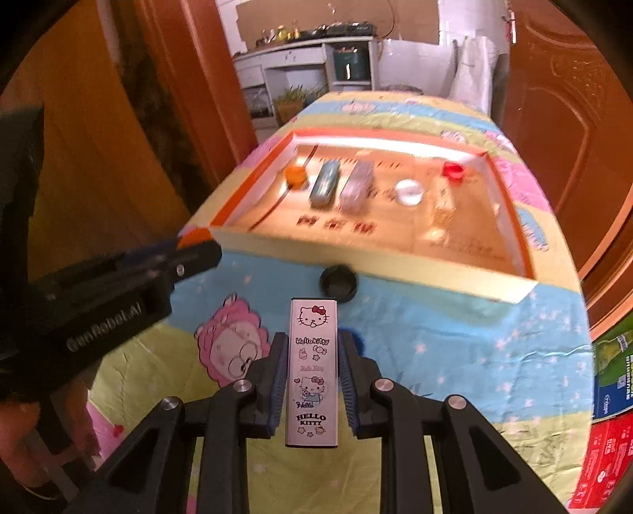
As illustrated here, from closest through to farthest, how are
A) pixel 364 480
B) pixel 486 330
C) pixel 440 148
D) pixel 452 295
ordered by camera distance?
pixel 364 480, pixel 486 330, pixel 452 295, pixel 440 148

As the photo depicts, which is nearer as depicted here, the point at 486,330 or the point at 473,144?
the point at 486,330

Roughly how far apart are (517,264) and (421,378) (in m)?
0.137

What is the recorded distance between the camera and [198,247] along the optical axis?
0.131 metres

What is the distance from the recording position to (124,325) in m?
0.063

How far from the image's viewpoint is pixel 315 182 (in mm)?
262

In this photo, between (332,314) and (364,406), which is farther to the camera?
(332,314)

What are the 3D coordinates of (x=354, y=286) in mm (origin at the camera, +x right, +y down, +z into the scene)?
(30, 8, 181)

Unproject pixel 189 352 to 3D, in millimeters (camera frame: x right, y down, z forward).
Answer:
(-106, 65, 179)

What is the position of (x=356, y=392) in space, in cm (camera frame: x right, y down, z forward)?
(1.4, 3.9, 7.4)

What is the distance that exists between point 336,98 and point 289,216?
0.545 metres

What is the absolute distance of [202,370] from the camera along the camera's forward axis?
170 millimetres

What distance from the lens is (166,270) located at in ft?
0.326

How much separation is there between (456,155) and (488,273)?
0.221 meters

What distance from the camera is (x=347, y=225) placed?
0.219 metres

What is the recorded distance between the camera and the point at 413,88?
1355 mm

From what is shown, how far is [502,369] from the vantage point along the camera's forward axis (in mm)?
131

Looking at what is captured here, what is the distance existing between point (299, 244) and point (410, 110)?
484 mm

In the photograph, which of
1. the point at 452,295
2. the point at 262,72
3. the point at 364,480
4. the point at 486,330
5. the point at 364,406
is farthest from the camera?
the point at 262,72

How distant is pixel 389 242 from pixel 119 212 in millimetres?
296

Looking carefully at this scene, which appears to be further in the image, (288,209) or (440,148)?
(440,148)

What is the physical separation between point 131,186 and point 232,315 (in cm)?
20.8

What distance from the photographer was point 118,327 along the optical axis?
0.061 m
